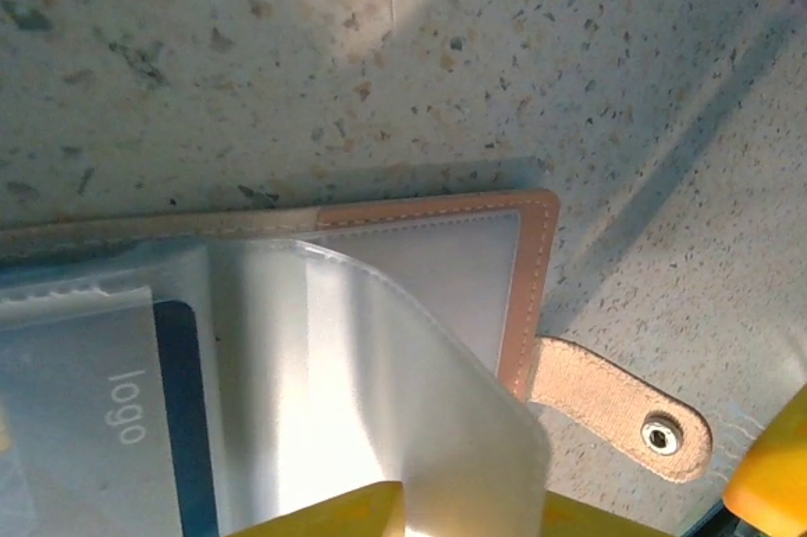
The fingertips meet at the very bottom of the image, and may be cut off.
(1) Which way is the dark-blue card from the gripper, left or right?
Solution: Left
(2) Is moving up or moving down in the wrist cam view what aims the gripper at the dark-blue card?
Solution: Up
